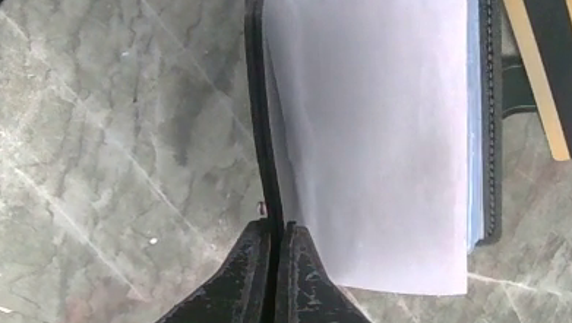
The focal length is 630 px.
**Guess how far the spot at pixel (133,161) is from the lens. Answer in a sentence.**
The camera is 0.206m from the spot at pixel (133,161).

**Is the spot at pixel (483,59) in excess of 0.4m from the lens? Write 1 for yes and 0 for no.**
0

**Now find how far the spot at pixel (284,300) is from the spot at pixel (69,92). Tell me briefly.**
About 0.126m, straight-line.

**How far does the camera sit from the spot at pixel (69,92)? Tell me briefly.**
Close to 0.195m.

**Could you estimate how far the spot at pixel (284,300) is from the camera? Answer in a sentence.**
Its depth is about 0.096m.

**How far into the scene is the spot at pixel (455,46), counting from the camera? Tell me briefly.**
Somewhere near 0.176m.

